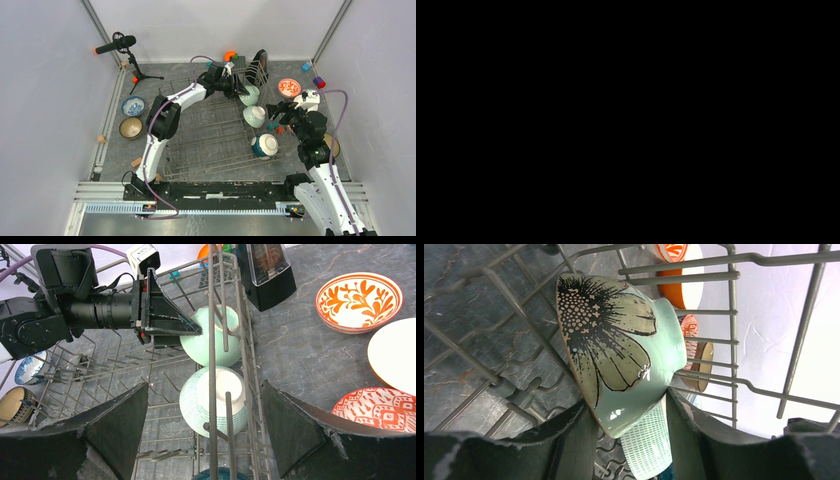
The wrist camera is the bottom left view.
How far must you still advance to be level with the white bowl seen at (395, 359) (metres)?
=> about 0.099m
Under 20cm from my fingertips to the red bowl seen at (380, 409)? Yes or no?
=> no
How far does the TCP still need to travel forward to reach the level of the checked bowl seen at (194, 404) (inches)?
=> about 2.3in
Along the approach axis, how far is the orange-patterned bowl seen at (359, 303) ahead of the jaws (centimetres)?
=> about 23.2cm
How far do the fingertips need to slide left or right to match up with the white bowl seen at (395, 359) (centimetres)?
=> right by 25.3cm
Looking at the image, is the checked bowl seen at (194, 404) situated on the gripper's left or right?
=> left
